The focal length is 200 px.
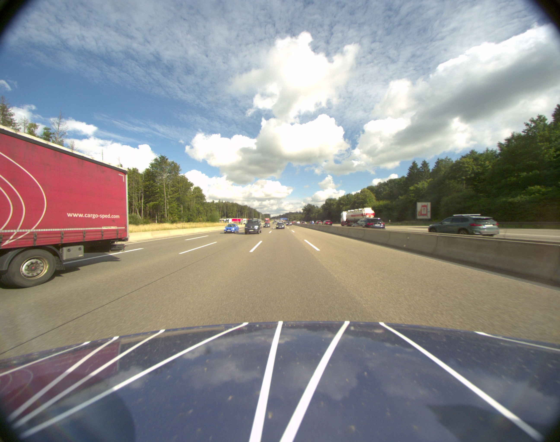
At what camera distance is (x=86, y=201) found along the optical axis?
6.54m

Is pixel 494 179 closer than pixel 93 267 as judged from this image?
No

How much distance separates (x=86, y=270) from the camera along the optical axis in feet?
24.9

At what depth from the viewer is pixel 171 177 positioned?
77479 mm

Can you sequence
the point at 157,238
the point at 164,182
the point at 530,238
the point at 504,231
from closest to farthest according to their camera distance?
the point at 504,231 → the point at 530,238 → the point at 157,238 → the point at 164,182

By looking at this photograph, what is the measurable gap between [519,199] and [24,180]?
4770 centimetres

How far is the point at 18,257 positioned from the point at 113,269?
2860 mm

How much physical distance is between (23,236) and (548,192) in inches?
1892

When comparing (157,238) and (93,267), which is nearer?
(93,267)

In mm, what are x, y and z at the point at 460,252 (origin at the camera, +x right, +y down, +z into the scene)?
(6296, 1037, 6916)

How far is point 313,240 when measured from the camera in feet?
51.5

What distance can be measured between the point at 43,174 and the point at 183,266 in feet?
15.3

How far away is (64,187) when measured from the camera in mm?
5893

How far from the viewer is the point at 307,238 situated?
17.8 meters

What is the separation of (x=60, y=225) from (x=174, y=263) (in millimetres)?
3695

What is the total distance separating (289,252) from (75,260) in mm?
8032

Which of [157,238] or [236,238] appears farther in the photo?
[157,238]

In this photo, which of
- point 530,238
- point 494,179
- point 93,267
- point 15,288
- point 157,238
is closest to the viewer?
point 15,288

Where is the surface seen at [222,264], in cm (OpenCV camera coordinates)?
(-237, 166, 794)

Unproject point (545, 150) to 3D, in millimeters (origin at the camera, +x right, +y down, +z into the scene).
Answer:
(39624, -10938, 29429)

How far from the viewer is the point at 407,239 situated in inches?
390

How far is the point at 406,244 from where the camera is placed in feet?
32.5

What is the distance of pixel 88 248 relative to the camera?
23.6 feet
